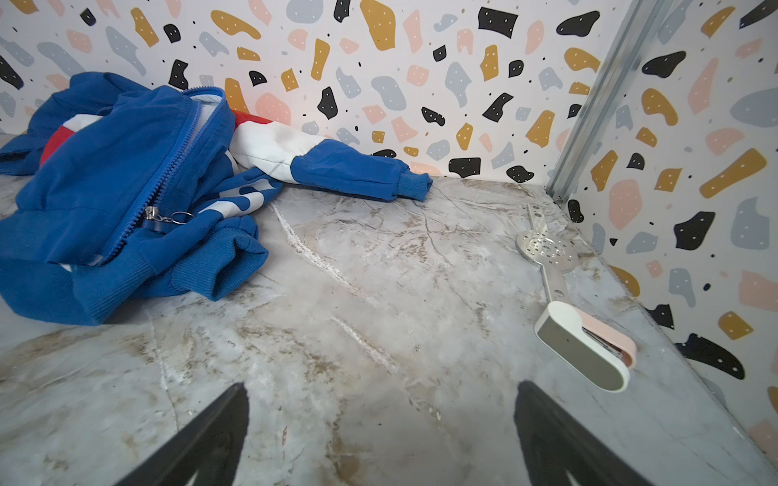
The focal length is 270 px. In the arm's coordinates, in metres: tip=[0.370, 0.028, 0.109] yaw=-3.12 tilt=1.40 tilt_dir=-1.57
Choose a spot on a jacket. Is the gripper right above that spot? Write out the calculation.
Jacket: pixel (105, 176)
Where the gripper would land: below the picture
Offset right in the picture: about -0.235 m
Offset up in the picture: about 0.177 m
Picture right, in the arm's axes = (cos(yaw), sin(yaw)) = (cos(-3.12), sin(-3.12)) = (-1.000, -0.022)
Picture up, in the arm's axes = (-sin(yaw), cos(yaw)) = (0.022, -1.000)
Move = offset right * picture right + offset up * picture up = -0.235 * (-1.000, -0.022) + 0.177 * (0.022, -1.000) = (0.239, -0.172) m
Target = tip + move = (0.370, 0.028) + (0.239, -0.172) = (0.609, -0.144) m
Length of the move = sqrt(0.239^2 + (-0.172)^2) = 0.294 m
Lined up (within 0.02 m)? 0.294 >= 0.02, so no
